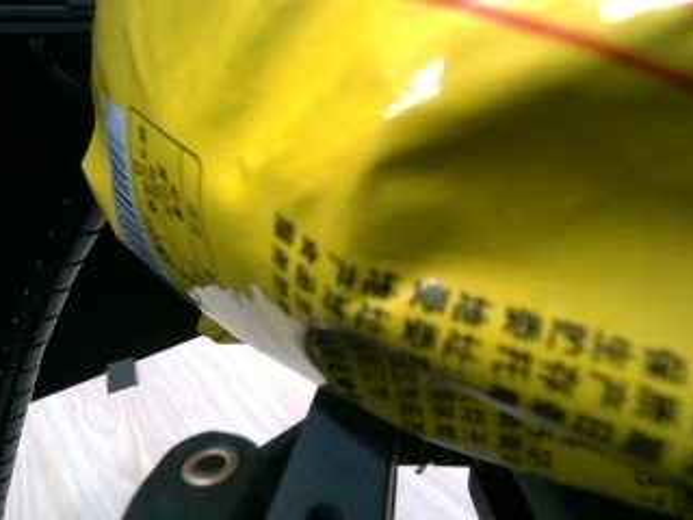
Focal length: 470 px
what depth is pixel (x=50, y=445) at
[cm]
About 31.7 cm.

Give me the depth of pixel (x=187, y=393). [cm]
About 35.1 cm.

Are the camera and pixel (x=176, y=414) separated by more than 70 cm? Write 1 for yes and 0 for no.
0

I'd like the distance from the camera to pixel (x=107, y=397). [cm]
About 36.0 cm.

Does pixel (x=31, y=473) appear deeper in the image than pixel (x=66, y=410)? Write 1 for yes and 0 for no.
0

please estimate depth for pixel (x=146, y=469)
[cm]
About 28.2 cm.

Measure how far pixel (x=31, y=473) and pixel (x=66, y=410) are from each other. [cm]
About 6.3 cm.

